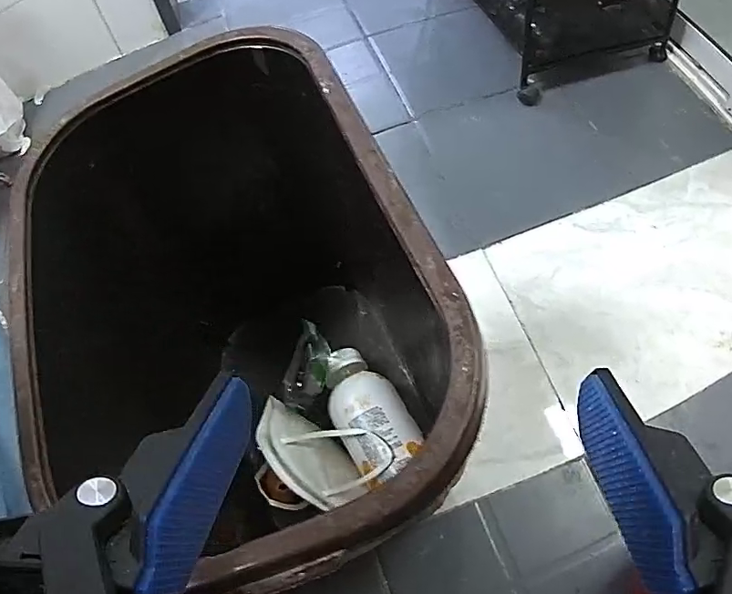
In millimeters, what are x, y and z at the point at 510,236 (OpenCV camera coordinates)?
(219, -91, 831)

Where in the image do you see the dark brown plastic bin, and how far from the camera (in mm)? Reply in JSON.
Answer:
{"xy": [461, 369], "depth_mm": 204}

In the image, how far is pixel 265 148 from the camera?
15.43 inches

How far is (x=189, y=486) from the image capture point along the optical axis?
87 mm

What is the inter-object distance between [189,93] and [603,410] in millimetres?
331

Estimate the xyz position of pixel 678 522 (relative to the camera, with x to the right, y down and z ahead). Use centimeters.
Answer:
(4.3, 3.4, 6.7)

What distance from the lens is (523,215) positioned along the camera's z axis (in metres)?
0.844

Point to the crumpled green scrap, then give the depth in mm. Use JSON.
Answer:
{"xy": [309, 355], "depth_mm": 514}

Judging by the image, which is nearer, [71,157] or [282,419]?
[71,157]

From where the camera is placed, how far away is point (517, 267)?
80.5 cm

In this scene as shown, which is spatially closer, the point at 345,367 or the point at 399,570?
the point at 345,367

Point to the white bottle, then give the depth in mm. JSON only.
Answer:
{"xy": [373, 425], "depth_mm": 442}

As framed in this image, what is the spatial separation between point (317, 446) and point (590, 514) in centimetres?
40.0

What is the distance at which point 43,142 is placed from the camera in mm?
310

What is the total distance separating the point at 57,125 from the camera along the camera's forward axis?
315mm

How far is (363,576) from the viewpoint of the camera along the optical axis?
646 millimetres

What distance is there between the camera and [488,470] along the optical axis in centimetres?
67.9

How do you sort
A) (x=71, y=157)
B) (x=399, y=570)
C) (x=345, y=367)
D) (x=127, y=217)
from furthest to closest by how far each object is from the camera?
1. (x=399, y=570)
2. (x=345, y=367)
3. (x=127, y=217)
4. (x=71, y=157)

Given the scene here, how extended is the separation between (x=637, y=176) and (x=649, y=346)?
30.8cm

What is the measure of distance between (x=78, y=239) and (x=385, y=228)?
0.716ft
